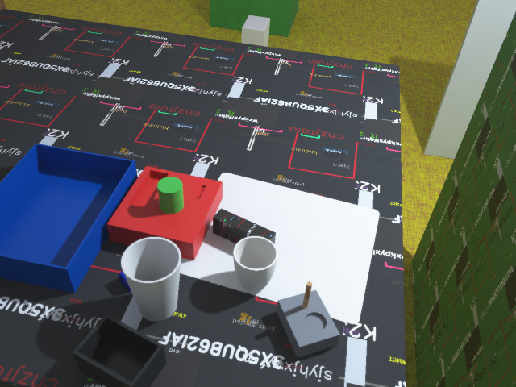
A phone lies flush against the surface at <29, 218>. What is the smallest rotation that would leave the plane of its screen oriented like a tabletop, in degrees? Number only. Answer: 0
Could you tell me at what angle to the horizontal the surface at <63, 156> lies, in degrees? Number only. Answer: 90
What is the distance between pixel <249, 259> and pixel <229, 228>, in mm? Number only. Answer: 68
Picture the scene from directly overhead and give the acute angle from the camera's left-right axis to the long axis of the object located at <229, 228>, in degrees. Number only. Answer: 29
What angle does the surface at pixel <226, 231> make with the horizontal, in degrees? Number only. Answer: 90
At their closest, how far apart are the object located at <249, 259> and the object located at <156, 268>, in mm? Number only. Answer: 82
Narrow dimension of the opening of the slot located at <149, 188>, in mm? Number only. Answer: 36
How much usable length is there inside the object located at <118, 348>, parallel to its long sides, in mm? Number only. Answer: 85
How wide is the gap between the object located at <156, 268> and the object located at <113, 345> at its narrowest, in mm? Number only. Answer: 37
